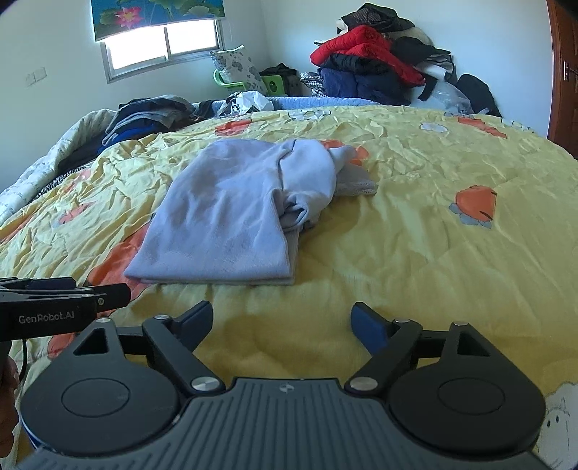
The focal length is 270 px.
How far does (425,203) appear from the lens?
236mm

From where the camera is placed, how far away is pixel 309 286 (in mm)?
178

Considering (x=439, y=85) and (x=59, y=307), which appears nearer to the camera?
(x=59, y=307)

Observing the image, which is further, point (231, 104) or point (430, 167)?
point (231, 104)

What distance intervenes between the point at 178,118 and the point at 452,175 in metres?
0.73

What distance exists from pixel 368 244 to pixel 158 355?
0.17 meters

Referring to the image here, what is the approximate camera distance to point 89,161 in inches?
28.79

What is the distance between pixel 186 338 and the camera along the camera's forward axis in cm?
10.8

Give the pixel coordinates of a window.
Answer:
[163,43]

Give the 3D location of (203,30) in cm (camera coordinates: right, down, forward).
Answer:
(-74.7, -190.5, 178.4)

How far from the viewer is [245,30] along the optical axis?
2.03 metres

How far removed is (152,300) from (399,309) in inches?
6.90

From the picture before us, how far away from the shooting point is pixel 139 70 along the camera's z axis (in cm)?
157.0

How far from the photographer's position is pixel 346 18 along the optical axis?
1264 millimetres

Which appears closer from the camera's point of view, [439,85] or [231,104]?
[231,104]

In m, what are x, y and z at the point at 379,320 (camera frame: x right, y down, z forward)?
(0.040, 0.034, 0.106)

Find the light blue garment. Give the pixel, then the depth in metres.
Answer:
(231, 217), 0.228 metres

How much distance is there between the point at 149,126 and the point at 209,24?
6.739 feet

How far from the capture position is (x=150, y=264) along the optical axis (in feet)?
0.65
